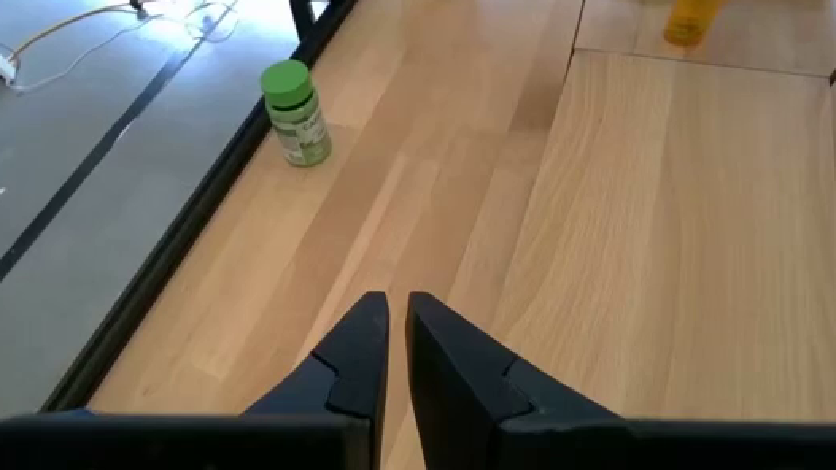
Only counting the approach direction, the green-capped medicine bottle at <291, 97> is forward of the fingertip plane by 366 mm.
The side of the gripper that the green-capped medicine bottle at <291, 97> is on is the left.
